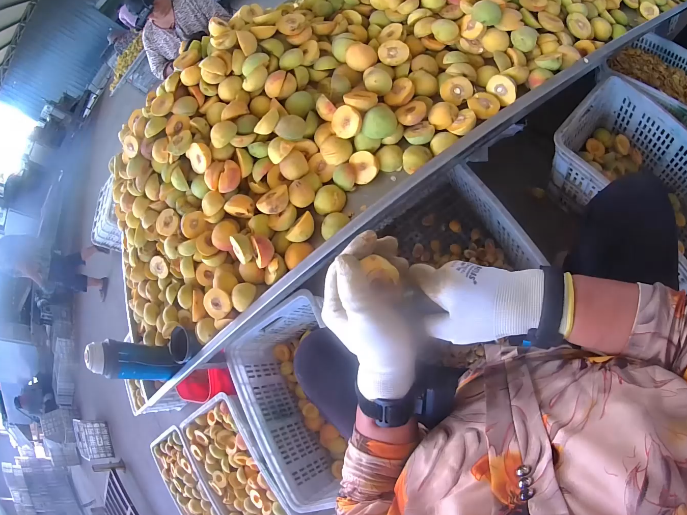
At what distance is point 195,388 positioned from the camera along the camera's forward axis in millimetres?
1009

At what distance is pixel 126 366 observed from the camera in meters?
0.600

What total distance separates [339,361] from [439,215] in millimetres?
615

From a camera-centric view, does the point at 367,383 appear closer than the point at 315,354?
Yes

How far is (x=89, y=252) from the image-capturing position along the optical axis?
1.974m

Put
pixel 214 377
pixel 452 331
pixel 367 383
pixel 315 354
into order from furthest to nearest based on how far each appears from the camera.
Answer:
pixel 214 377, pixel 315 354, pixel 367 383, pixel 452 331

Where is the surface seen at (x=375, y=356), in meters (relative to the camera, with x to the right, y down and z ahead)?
(0.029, 0.095, 0.289)

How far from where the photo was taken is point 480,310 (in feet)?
0.840

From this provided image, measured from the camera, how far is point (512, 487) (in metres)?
0.161

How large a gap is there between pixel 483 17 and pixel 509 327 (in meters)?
0.570

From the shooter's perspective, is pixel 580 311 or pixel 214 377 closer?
pixel 580 311

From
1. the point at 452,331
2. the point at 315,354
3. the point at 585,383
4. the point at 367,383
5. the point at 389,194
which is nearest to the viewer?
the point at 585,383

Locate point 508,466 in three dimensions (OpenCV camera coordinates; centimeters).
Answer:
(12.6, 16.7, 18.2)

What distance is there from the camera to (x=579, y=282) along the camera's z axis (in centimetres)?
22.2

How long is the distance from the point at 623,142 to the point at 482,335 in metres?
0.895

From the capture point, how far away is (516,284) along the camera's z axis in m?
0.251

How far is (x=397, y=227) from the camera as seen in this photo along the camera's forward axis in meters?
0.989

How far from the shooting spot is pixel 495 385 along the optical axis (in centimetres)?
28.2

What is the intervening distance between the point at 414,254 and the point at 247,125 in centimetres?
58.8

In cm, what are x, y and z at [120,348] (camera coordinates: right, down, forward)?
(-56.3, 21.4, 60.9)

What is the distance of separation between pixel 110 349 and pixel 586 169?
3.804ft

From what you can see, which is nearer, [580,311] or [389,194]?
[580,311]

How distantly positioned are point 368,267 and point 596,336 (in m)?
0.226
